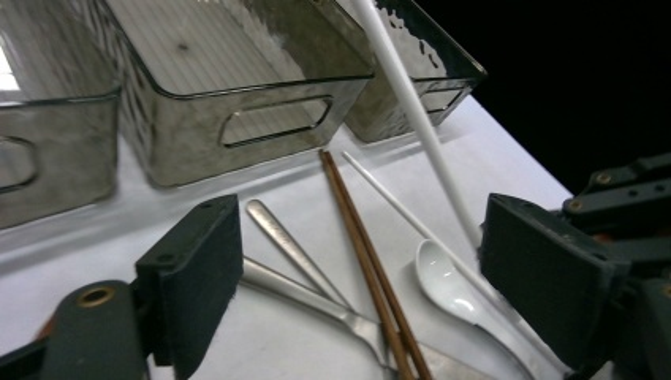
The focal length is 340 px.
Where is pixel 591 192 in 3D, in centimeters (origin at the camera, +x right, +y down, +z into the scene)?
(12.5, 0.1, 16.6)

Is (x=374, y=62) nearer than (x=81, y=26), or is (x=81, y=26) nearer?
(x=81, y=26)

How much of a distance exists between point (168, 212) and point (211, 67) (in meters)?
0.147

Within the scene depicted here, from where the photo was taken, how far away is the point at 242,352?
0.574 feet

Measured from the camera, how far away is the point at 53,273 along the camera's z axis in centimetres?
15.9

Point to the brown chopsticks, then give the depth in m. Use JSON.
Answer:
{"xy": [364, 254], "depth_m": 0.234}

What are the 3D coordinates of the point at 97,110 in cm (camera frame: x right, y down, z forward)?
(-9.7, -3.3, 13.9)

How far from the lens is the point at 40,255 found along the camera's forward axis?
16.1cm

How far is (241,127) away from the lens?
23.4 centimetres

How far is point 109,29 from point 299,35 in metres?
0.169

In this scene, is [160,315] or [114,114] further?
[114,114]

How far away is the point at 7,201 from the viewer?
0.148 metres

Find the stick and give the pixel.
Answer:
(412, 102)

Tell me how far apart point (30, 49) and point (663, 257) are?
0.353 meters

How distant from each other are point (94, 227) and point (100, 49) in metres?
0.089

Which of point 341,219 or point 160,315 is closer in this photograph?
point 160,315

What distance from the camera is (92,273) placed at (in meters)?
0.166

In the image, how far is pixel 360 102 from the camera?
301mm

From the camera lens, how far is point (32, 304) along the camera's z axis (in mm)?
150

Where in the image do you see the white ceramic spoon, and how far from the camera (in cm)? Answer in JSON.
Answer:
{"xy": [448, 281], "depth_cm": 25.2}
